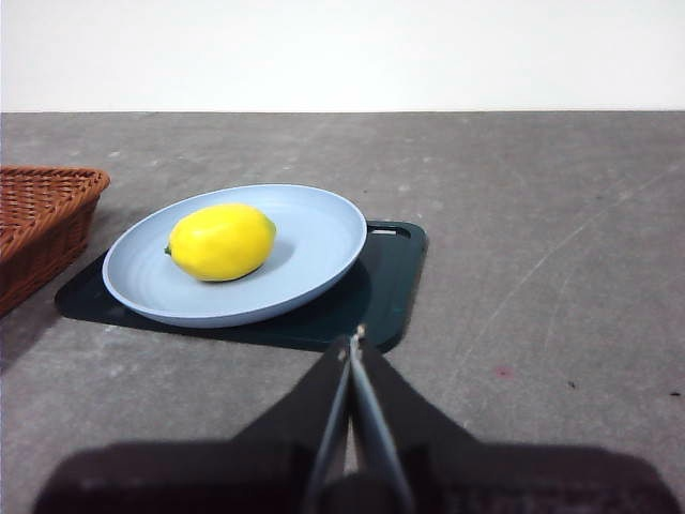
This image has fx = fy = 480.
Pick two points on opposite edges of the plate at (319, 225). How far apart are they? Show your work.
Real span ≈ 19.0 cm
Opposite edges: (103, 283), (366, 230)
Span in pixels = √((366 − 103)² + (283 − 230)²) = 268 px
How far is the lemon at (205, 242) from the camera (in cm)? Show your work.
Real span ≈ 7.4 cm
Opposite edges: (168, 242), (273, 242)
Span in pixels = 273 − 168 = 105 px
Distance = focal length × real span / span in pixels = 480 × 7.4 / 105 = 33.8 cm
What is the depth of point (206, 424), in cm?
26.8
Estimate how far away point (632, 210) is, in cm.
43.1
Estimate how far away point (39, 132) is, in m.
0.778
